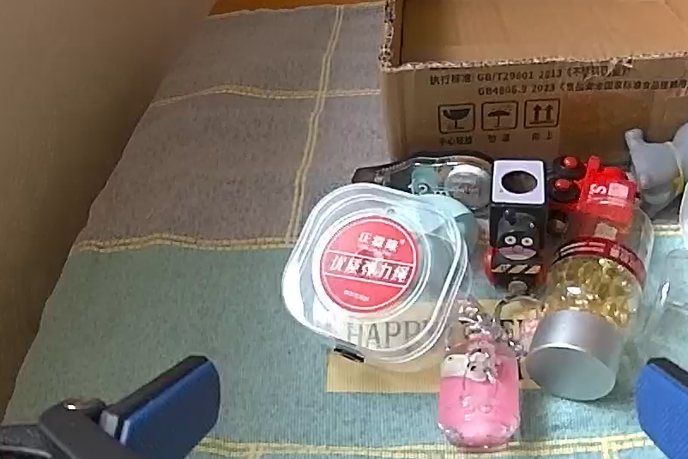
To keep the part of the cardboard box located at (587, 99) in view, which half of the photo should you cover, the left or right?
Left

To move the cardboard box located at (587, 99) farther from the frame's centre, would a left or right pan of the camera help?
Left

